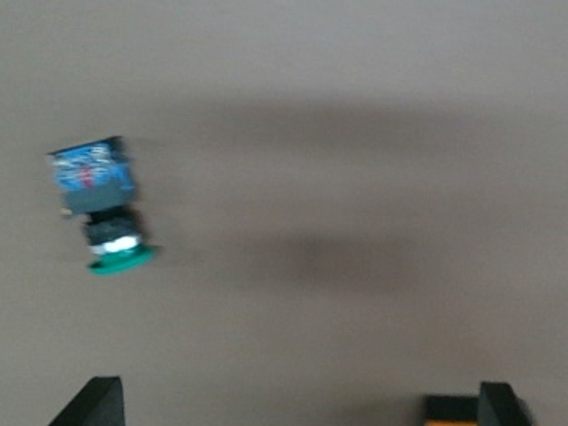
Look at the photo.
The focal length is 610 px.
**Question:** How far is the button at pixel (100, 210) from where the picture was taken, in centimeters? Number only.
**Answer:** 36.4

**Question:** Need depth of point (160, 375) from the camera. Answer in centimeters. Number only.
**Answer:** 42.6

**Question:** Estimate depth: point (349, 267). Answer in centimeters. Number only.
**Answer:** 39.2

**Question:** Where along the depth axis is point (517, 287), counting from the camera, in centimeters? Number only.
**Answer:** 38.7

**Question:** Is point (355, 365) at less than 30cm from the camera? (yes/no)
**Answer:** No

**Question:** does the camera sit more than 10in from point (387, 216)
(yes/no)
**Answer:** Yes

